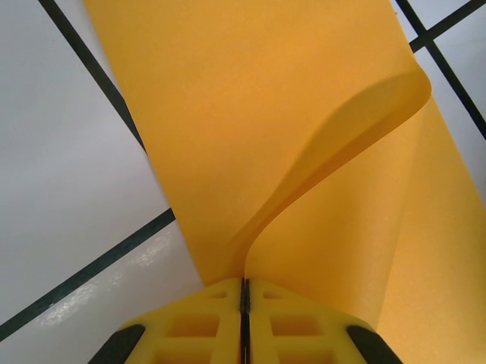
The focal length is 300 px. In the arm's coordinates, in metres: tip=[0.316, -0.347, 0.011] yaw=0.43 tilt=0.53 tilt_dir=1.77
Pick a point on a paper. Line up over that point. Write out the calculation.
Paper: at (266, 129)
Spot straight below the gripper: (245, 291)
Gap right in the picture ~ 0.006 m
Gap up in the picture ~ 0.052 m
Picture right, in the arm's axes = (cos(yaw), sin(yaw)) = (cos(0.43), sin(0.43)) = (0.909, 0.417)
Picture up, in the arm's axes = (-sin(yaw), cos(yaw)) = (-0.417, 0.909)
Move = gap right * picture right + gap up * picture up = 0.006 * (0.909, 0.417) + 0.052 * (-0.417, 0.909) = (-0.016, 0.050) m
Goal = tip + move = (0.316, -0.347) + (-0.016, 0.050) = (0.300, -0.297) m
Length of the move = sqrt((-0.016)**2 + 0.050**2) = 0.052 m
Lined up before moving (within 0.02 m)? 0.052 >= 0.02, so no
